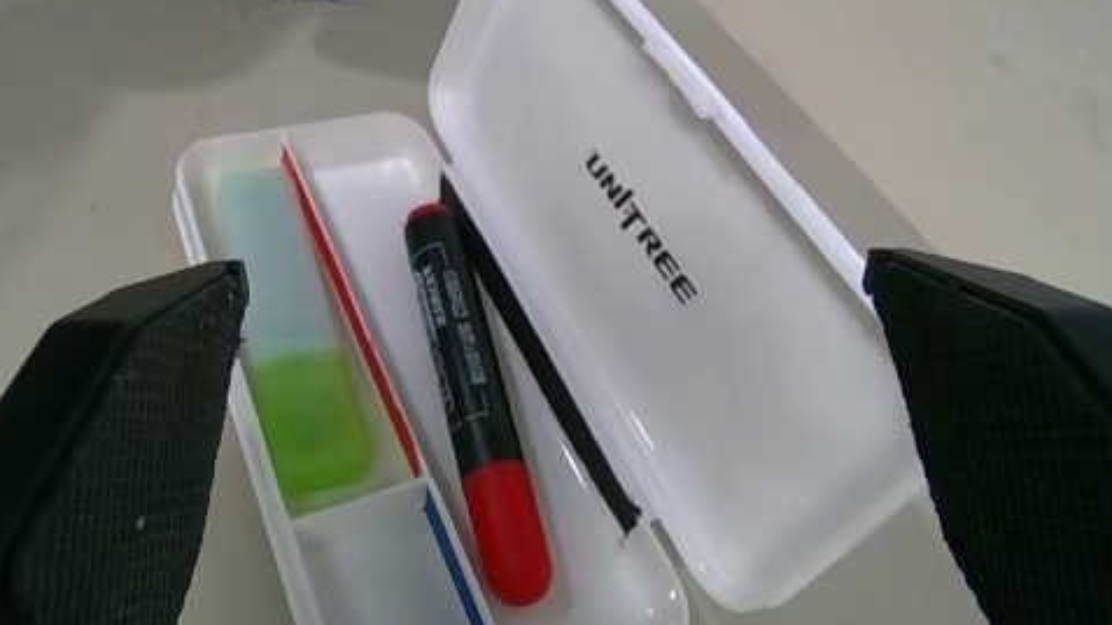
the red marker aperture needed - 1.7 cm
